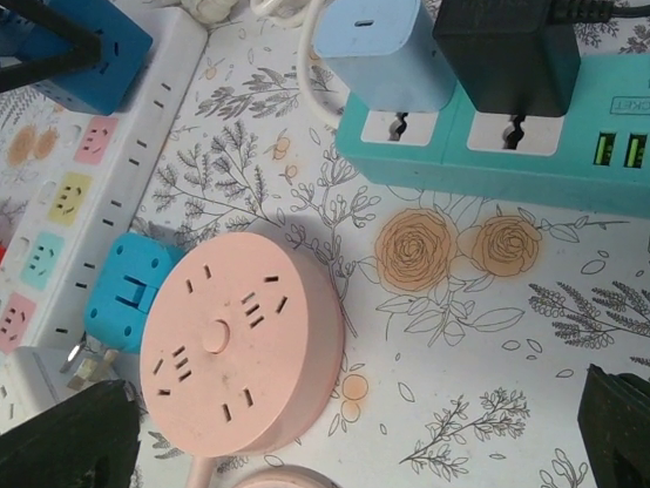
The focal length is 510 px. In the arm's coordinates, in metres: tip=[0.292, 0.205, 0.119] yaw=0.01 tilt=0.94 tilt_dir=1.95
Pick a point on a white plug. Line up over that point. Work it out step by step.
White plug: pixel (29, 387)
Where the gripper would land: (508, 427)
Gap right in the picture: about -0.210 m
Gap up in the picture: about 0.019 m
Picture right, in the arm's axes = (cos(yaw), sin(yaw)) = (cos(0.01), sin(0.01)) = (1.000, 0.010)
Picture up, in the arm's axes = (-sin(yaw), cos(yaw)) = (-0.010, 1.000)
Move = gap right * picture right + gap up * picture up = -0.210 * (1.000, 0.010) + 0.019 * (-0.010, 1.000) = (-0.210, 0.017) m
Goal = tip + move = (0.292, 0.205) + (-0.210, 0.017) = (0.082, 0.222) m
Length of the move = sqrt((-0.210)^2 + 0.017^2) = 0.211 m
Already lined up (within 0.02 m)? 0.211 >= 0.02, so no
